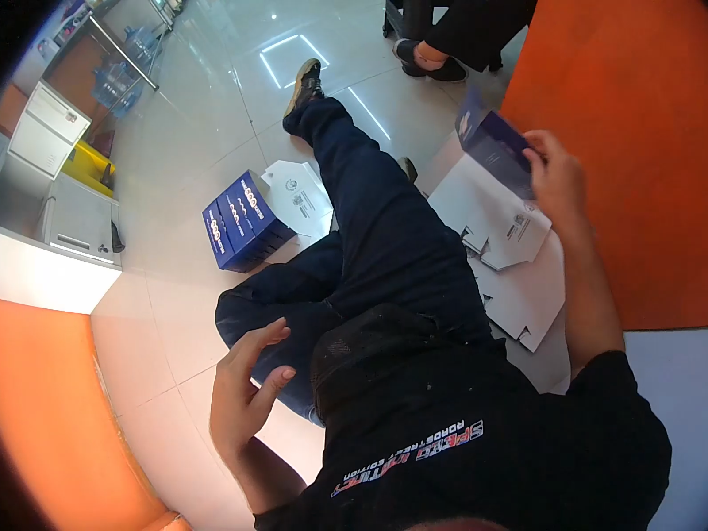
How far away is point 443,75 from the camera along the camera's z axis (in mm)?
705

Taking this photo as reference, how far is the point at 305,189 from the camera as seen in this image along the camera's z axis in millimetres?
709

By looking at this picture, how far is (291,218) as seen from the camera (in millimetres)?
699

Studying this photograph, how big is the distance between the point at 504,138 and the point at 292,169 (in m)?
0.566

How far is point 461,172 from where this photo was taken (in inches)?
24.36

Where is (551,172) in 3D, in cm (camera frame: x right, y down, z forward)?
(24.3, -11.9, 25.7)

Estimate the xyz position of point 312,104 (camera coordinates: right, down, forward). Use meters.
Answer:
(-0.125, -0.441, 0.648)

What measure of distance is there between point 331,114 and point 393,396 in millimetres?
640

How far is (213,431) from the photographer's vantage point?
0.242 m

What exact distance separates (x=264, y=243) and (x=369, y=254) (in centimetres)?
30.7

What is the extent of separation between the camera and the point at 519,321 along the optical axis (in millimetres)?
535

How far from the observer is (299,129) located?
25.60 inches

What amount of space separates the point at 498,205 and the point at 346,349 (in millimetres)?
506

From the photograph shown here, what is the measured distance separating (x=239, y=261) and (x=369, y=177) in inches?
14.02

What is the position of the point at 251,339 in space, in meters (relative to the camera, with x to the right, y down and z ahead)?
(-0.110, 0.078, 0.267)

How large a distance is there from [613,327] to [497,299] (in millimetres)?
341

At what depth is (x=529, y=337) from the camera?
520 mm

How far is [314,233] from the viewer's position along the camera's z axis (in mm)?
678
